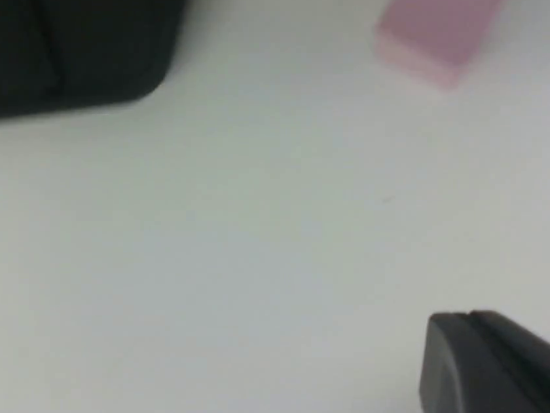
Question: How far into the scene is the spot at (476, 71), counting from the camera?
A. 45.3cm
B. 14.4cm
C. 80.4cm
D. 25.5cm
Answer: D

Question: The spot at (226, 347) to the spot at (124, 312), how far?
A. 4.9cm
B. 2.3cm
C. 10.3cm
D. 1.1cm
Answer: A

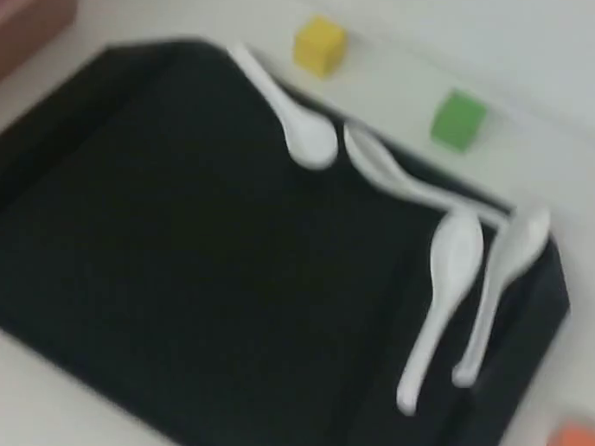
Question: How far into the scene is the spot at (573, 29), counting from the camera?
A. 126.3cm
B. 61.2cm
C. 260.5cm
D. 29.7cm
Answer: B

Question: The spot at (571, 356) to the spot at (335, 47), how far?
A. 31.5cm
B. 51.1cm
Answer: A

